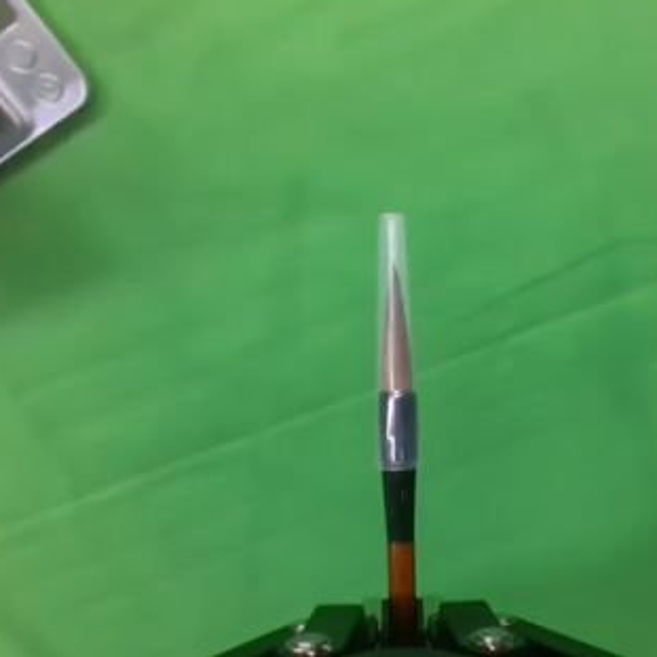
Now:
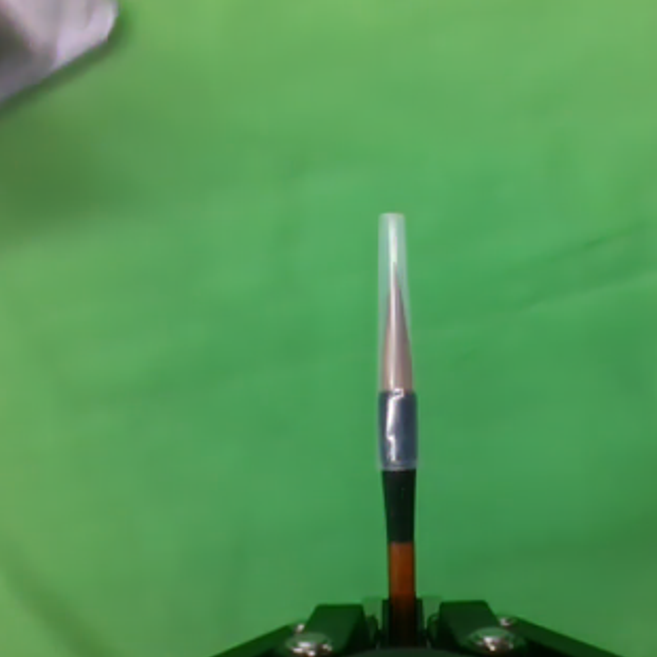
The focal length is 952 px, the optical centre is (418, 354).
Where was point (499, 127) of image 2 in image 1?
[468, 160]
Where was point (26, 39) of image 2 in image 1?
[6, 114]
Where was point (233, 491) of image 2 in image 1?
[242, 543]
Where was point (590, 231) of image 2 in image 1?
[568, 253]
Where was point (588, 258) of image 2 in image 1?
[569, 280]
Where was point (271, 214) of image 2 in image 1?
[254, 265]
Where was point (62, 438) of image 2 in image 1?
[69, 505]
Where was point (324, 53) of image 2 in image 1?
[290, 105]
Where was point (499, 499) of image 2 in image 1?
[508, 530]
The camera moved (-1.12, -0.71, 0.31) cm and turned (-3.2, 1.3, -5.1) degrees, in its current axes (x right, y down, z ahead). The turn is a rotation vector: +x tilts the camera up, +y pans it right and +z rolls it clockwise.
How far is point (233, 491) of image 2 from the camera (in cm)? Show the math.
In image 1: (242, 543)
Lens distortion: small
Corrected for the turn = (242, 543) rotated by (3.2, -1.3, 5.1) degrees = (208, 472)
Disparity in x = 208 - 233 = -25 px
Pixels from centre = 208 - 418 = -210 px
Depth = (focal length * move right - pixels from centre * move ahead) / disparity = (952 * (-1.12) - (-210) * 0.31) / (-25) = (-1066.24 - (-65.1)) / (-25) = -1001.14 / (-25) = 40.0 cm
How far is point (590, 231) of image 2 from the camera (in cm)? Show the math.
In image 1: (568, 253)
Lens distortion: small
Corrected for the turn = (568, 253) rotated by (3.2, -1.3, 5.1) degrees = (558, 212)
Disparity in x = 558 - 590 = -32 px
Pixels from centre = 558 - 418 = 140 px
Depth = (focal length * move right - pixels from centre * move ahead) / disparity = (952 * (-1.12) - 140 * 0.31) / (-32) = (-1066.24 - 43.4) / (-32) = -1109.64 / (-32) = 34.7 cm
